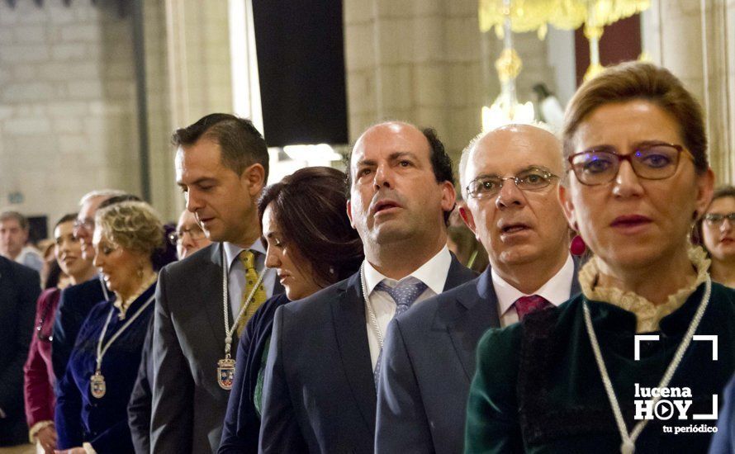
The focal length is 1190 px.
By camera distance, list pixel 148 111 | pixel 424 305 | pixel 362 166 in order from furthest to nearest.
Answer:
pixel 148 111 > pixel 362 166 > pixel 424 305

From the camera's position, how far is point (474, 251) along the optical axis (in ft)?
19.2

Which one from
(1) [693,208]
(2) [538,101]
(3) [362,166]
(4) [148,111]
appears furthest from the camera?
(4) [148,111]

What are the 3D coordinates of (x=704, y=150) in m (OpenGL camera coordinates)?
(0.60, 0.14, -2.11)

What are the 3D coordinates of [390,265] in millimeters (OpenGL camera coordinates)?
(64, -109, -3385)

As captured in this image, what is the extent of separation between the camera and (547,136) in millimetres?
3193

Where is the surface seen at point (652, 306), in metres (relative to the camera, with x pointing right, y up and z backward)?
(0.49, -0.14, -2.05)

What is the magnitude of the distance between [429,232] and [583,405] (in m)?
1.48

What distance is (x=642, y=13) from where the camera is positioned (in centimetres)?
1463

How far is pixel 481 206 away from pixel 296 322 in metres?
0.64

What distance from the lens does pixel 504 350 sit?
2.12m

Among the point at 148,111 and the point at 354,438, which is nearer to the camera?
the point at 354,438

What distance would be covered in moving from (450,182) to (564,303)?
5.03 ft

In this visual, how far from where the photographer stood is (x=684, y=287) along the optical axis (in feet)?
6.81

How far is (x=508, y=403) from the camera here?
6.87ft

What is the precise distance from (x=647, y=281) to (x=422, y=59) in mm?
8117

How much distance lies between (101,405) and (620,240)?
372cm

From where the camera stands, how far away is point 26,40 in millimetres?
20453

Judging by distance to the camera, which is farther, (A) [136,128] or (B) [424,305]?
(A) [136,128]

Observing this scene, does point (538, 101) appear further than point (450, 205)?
Yes

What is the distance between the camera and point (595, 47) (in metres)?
12.7

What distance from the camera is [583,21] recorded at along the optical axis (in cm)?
1297

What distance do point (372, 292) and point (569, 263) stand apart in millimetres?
578
